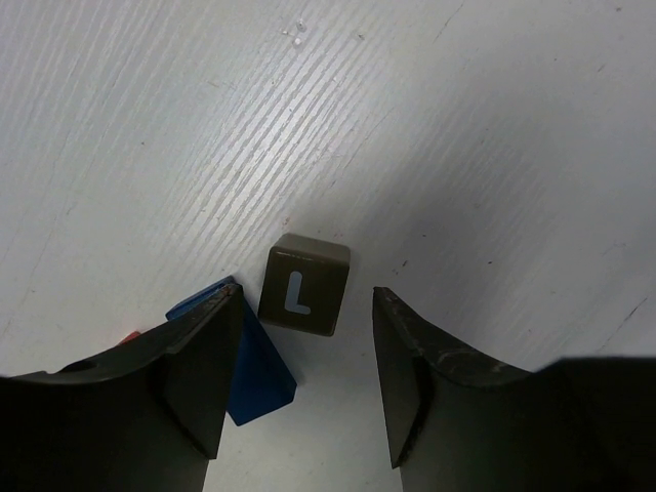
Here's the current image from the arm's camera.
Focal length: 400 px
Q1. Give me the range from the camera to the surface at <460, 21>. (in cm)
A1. About 14.8 centimetres.

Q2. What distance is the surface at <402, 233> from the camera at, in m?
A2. Roughly 0.166 metres.

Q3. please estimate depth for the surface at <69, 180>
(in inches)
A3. It's roughly 6.8 inches from the lens.

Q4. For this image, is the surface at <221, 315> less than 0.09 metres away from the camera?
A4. no

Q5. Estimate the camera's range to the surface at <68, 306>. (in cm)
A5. 18.5 centimetres, roughly.

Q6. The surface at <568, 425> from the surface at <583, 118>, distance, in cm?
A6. Best guess: 15.4 centimetres.

